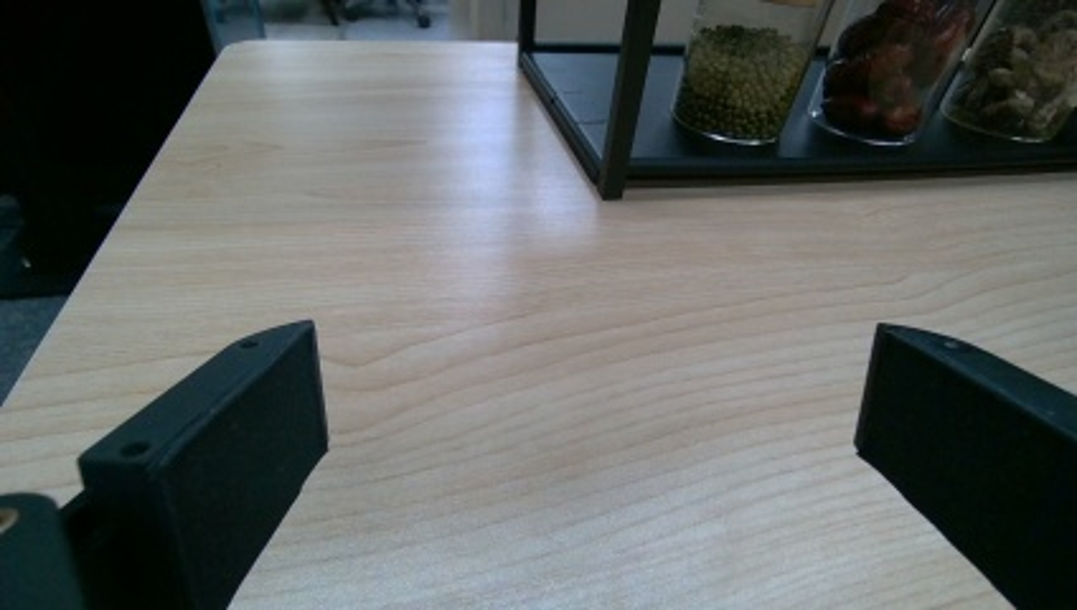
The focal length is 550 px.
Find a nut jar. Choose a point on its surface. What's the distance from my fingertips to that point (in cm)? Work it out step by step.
Where the fingertips would meet: at (585, 341), depth ≈ 11.4 cm
Nut jar: at (900, 44), depth ≈ 28.6 cm
Ahead = object depth - fingertip depth = 28.6 - 11.4 = 17.2 cm
Right of the fingertips ≈ 18.0 cm
Down from the fingertips ≈ -14.4 cm
Distance = √(ahead² + right² + down²) = √(17.2² + 18.0² + (-14.4)²) = 28.8 cm
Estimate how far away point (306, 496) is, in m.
0.133
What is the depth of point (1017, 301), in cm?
22.1
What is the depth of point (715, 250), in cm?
23.3
